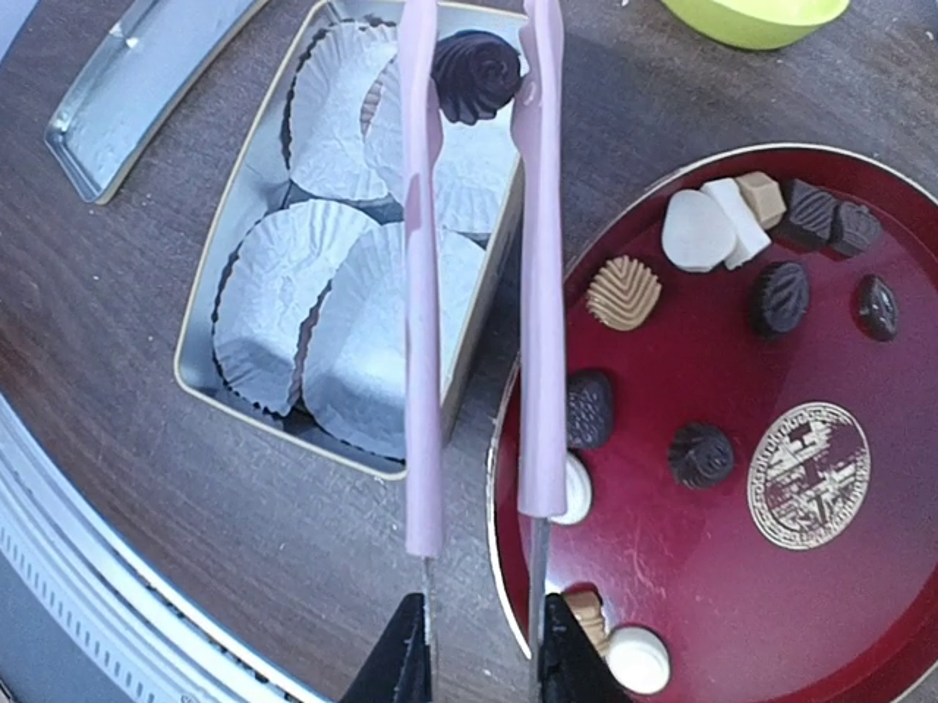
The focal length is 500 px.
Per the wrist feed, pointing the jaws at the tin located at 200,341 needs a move up.
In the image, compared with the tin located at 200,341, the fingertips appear lower.
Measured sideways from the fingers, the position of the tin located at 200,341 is 12.4 cm left.
